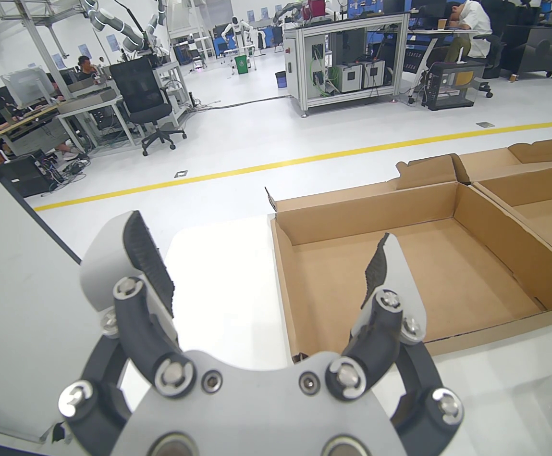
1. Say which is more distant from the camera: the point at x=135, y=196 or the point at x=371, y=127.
point at x=371, y=127
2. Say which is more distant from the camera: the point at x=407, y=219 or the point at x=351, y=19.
point at x=351, y=19
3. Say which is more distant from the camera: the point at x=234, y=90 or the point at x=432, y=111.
point at x=234, y=90
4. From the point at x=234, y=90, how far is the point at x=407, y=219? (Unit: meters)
4.74
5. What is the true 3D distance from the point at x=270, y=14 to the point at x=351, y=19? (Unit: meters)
3.63
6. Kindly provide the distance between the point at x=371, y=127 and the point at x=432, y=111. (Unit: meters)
0.80
